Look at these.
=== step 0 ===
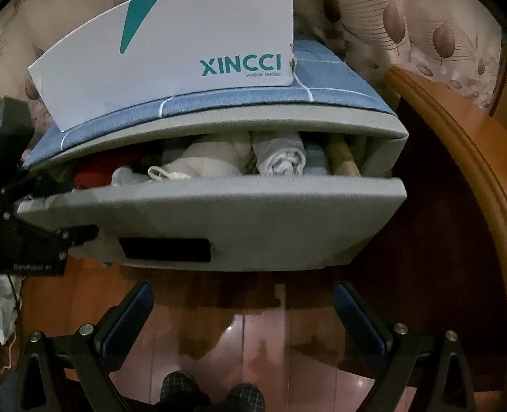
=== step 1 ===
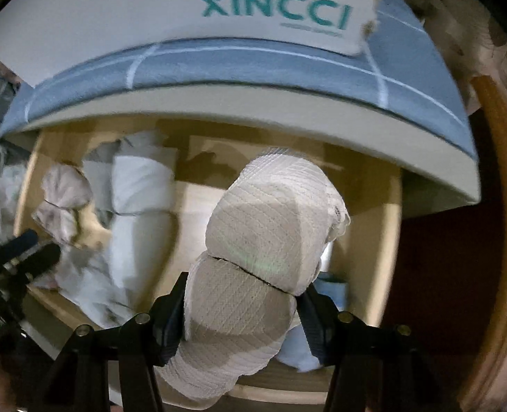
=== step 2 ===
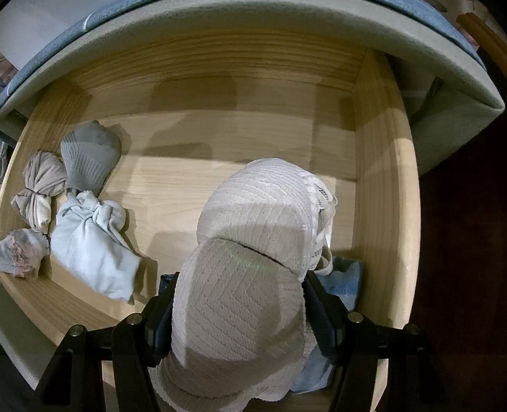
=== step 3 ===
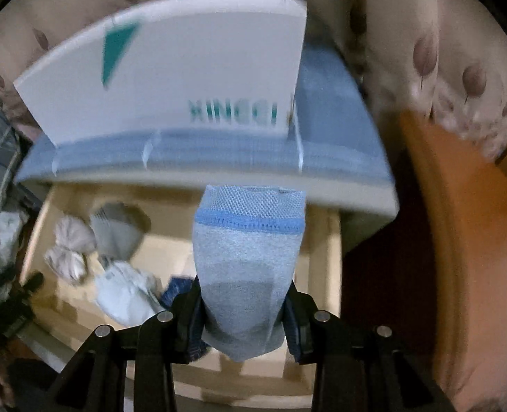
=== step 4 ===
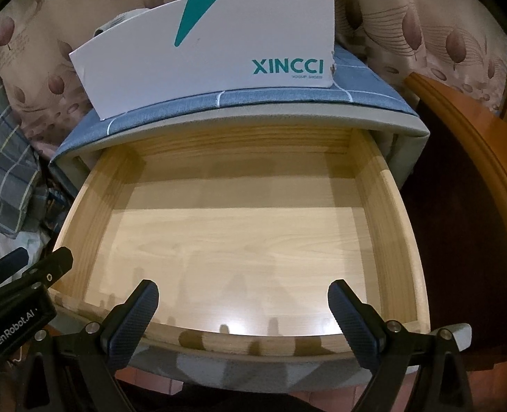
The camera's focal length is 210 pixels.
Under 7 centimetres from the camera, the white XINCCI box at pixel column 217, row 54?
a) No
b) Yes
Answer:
a)
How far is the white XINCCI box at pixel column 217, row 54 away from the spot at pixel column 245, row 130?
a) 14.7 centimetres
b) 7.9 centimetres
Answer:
a)
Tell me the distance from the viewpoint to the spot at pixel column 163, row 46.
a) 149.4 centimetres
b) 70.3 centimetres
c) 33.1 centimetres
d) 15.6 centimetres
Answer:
d)
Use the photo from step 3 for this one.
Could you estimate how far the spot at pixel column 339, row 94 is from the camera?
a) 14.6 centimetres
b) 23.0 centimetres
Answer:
b)
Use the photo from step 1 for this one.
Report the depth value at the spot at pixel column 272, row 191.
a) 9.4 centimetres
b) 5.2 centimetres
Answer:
a)
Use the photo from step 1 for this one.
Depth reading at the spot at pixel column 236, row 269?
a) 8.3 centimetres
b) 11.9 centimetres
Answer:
a)
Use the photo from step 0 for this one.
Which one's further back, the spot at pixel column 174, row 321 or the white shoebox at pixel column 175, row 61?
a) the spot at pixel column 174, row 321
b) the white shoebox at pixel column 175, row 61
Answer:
a)
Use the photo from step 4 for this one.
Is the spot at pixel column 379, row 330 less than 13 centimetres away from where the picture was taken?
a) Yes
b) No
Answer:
a)
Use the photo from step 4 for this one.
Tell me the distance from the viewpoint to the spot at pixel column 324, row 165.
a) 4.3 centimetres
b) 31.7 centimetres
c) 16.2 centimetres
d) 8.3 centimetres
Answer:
b)
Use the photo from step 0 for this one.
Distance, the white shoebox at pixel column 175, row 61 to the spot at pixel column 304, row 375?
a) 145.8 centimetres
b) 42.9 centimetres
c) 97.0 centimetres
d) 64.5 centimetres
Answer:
d)
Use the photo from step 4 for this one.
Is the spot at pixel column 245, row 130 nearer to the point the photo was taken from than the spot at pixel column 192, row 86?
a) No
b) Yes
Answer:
a)
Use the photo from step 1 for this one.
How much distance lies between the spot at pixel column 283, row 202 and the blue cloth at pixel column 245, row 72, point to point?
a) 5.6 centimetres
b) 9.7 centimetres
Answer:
a)
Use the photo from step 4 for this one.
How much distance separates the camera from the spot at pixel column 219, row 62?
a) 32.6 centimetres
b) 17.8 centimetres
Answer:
b)
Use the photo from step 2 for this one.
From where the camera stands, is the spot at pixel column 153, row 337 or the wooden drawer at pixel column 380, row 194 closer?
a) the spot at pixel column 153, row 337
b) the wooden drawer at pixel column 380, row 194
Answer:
a)
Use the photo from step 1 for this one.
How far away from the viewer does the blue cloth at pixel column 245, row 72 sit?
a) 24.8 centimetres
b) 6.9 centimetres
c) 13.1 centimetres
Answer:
b)
